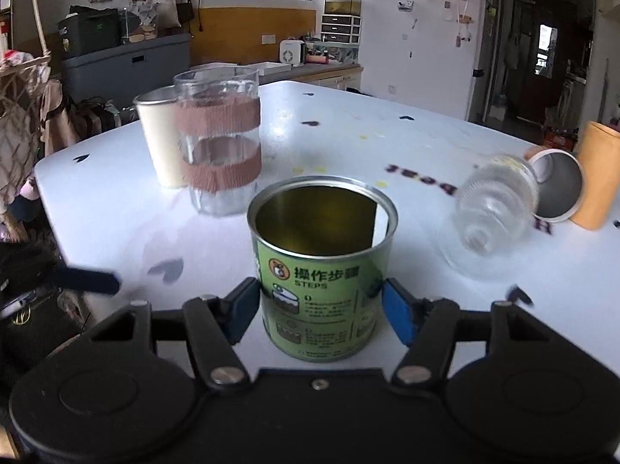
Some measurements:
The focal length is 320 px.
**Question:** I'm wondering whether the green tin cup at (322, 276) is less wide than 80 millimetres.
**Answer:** Yes.

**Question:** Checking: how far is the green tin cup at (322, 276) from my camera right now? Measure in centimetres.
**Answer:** About 11 centimetres.

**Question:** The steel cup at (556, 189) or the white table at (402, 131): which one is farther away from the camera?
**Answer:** The white table.

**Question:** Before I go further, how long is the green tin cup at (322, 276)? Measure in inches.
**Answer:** About 4 inches.

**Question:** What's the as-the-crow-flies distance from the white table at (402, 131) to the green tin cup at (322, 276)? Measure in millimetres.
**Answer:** About 454 millimetres.

